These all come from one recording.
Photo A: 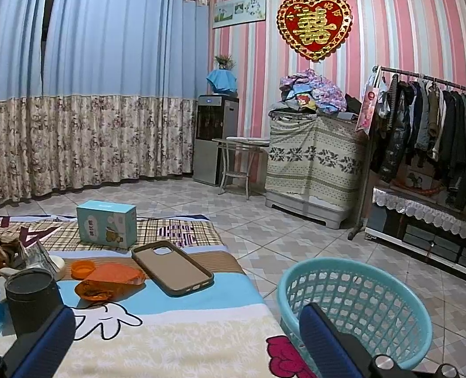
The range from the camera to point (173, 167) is 3.15 metres.
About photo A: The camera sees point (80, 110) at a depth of 2.21 metres.
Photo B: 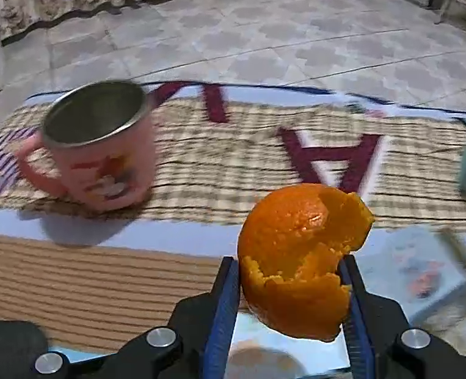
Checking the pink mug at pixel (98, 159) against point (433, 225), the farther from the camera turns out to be point (433, 225).
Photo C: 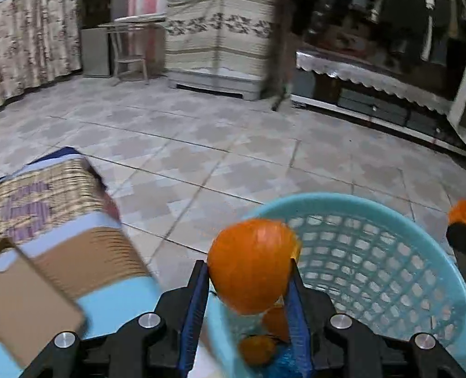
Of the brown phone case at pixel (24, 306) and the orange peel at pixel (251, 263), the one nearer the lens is the orange peel.
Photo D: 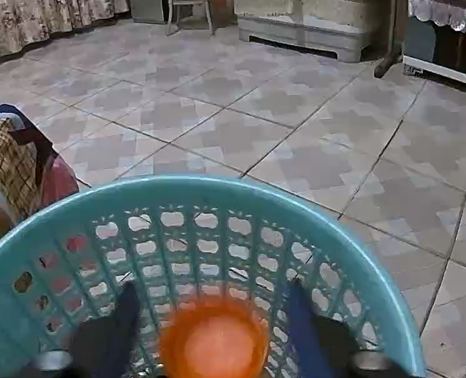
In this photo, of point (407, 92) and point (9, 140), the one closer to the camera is point (9, 140).
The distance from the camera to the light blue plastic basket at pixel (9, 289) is 0.21 metres.
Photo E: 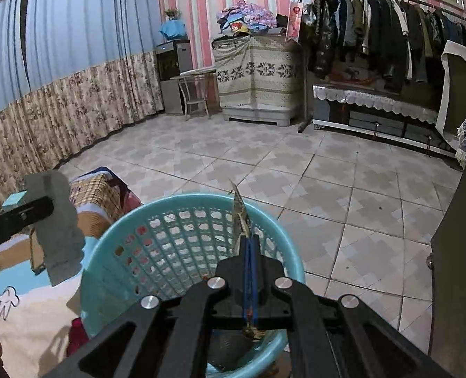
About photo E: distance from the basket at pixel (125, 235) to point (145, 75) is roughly 2.91 metres
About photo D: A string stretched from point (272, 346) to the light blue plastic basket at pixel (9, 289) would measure 0.21 metres.
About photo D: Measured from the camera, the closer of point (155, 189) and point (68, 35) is point (155, 189).
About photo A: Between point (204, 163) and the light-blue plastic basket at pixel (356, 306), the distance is 2.79 metres.
